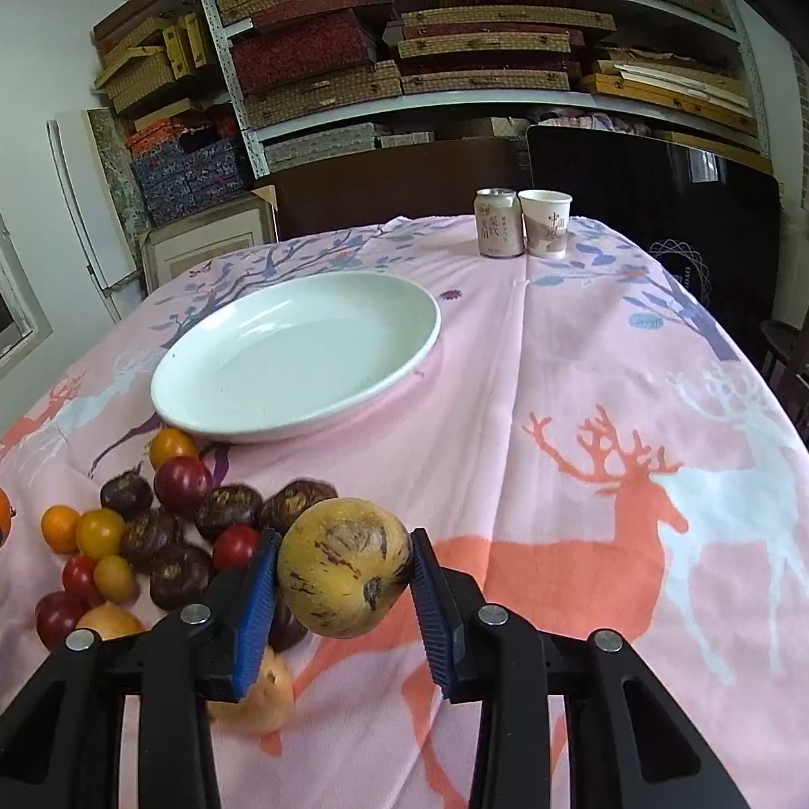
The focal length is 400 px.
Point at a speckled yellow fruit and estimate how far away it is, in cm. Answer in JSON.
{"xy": [343, 566], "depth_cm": 9.7}
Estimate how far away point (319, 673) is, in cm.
15.0
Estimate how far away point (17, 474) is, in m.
0.326
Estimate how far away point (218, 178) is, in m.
1.259
